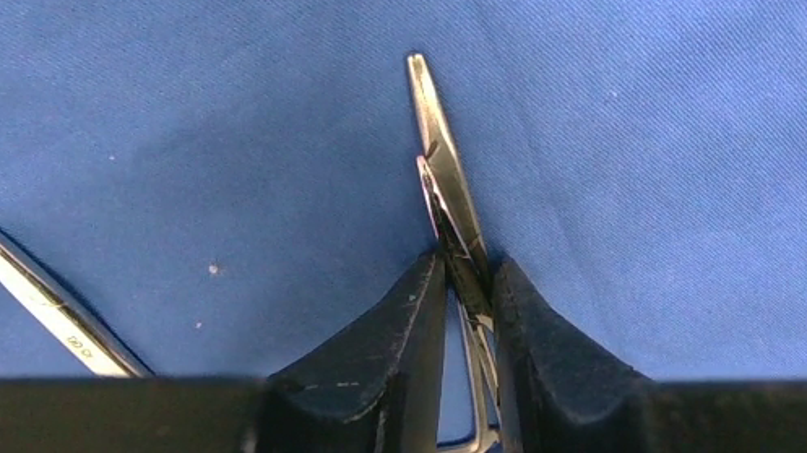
> How far is the thin metal instrument at (x=52, y=306) displaced sideways from the gripper fingers?
3.4 inches left
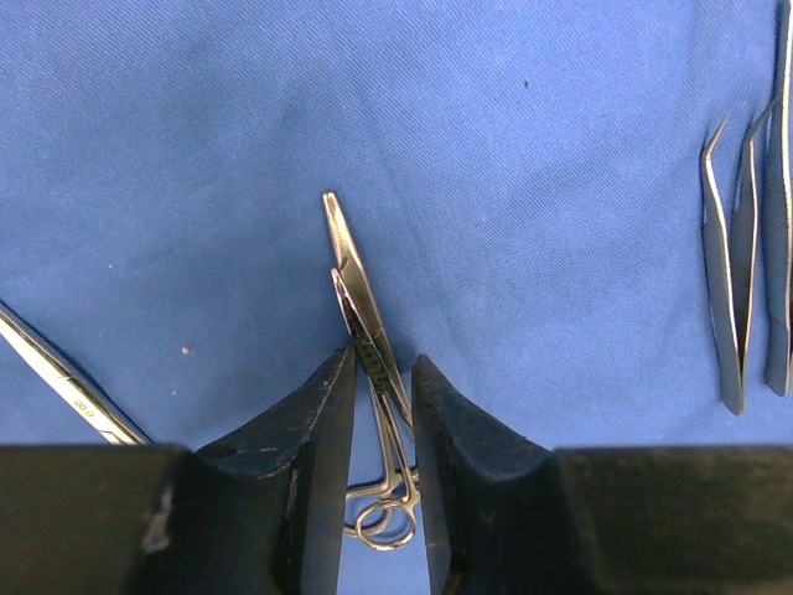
> How far is the thin metal instrument at (x=76, y=389) displaced sideways from the gripper fingers?
3.4 inches left
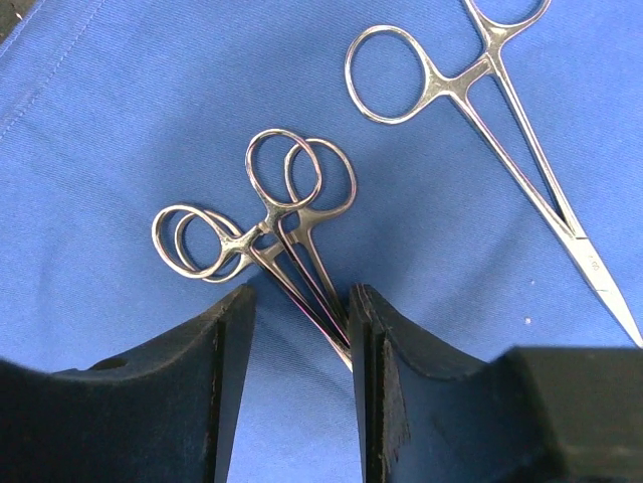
> How far is the thin metal instrument at (x=496, y=34) displaced sideways from the gripper fingers?
2.5 inches right
